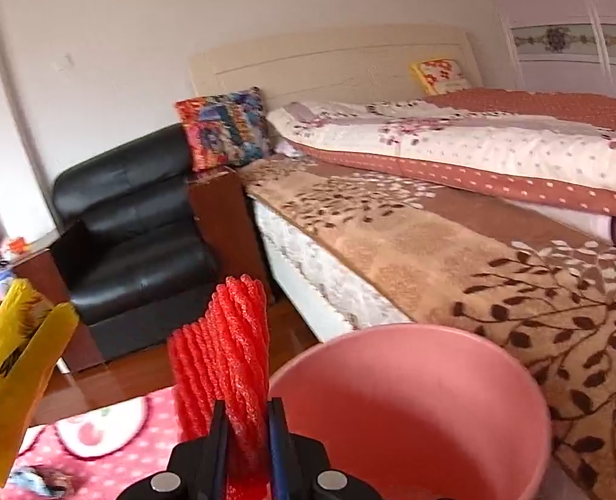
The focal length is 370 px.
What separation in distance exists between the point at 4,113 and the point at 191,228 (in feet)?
4.098

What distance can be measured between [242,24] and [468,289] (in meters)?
1.893

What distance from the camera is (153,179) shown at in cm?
161.7

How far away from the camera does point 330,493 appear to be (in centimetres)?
6.8

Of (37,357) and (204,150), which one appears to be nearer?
(37,357)

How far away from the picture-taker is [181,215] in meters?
1.589

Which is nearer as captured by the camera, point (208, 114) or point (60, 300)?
point (60, 300)

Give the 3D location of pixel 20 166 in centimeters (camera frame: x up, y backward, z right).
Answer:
(50.8, -146.7, -141.8)

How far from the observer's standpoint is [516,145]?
1.655 ft

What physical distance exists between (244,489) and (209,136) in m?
1.653

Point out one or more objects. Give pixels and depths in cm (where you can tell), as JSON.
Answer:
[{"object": "pink bin", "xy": [422, 422], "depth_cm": 34.3}, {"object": "red foam net", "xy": [225, 361]}, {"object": "bed", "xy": [525, 294], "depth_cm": 35.0}]

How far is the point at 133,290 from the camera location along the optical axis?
3.974 feet

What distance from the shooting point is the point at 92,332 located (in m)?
1.212

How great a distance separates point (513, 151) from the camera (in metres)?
0.508

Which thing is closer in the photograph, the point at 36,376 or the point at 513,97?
the point at 36,376

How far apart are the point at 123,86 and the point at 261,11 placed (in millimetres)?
831

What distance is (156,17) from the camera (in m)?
1.582

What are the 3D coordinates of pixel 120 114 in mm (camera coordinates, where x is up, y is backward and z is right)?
(738, -1664, -918)
